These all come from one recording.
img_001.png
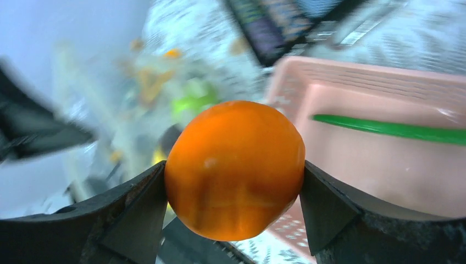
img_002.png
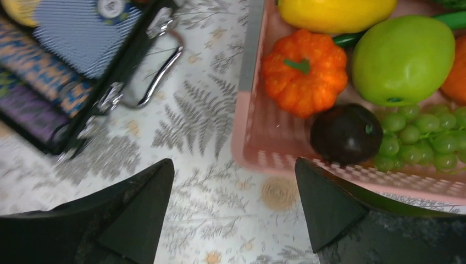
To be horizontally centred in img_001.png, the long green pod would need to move left.
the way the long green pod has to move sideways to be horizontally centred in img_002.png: left.
